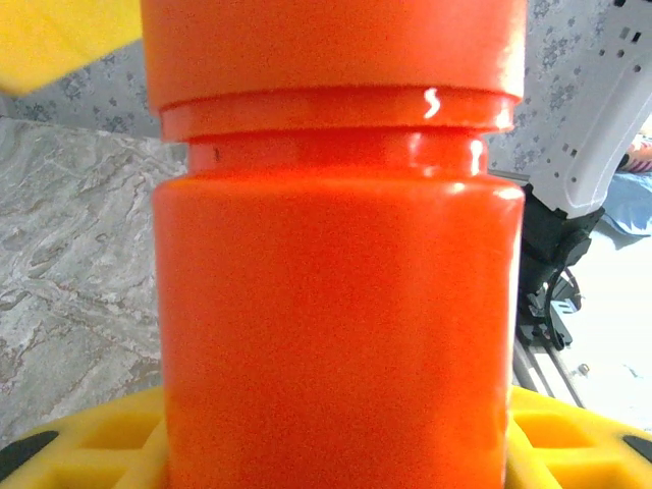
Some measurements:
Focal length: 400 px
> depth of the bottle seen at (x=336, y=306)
1.9 in
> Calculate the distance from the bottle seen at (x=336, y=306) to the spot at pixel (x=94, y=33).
3.7 in
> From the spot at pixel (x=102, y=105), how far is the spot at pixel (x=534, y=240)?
26.3 in
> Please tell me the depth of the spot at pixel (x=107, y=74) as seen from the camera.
24.1 in
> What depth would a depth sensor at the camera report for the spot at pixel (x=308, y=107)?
1.9 in
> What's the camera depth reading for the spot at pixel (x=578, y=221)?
16.7 in
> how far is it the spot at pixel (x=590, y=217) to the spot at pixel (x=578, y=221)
0.6 in
